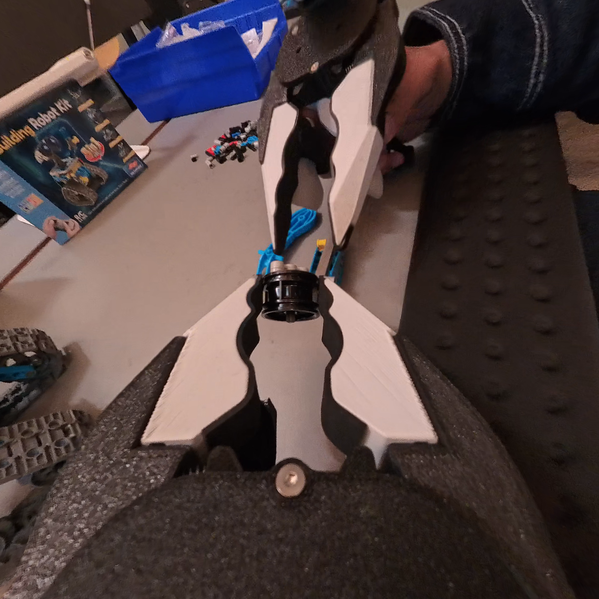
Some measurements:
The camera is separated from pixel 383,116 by 0.149 metres.
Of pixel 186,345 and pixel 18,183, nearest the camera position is pixel 186,345.
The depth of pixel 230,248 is 0.285 metres.
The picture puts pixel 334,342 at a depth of 0.104 metres.
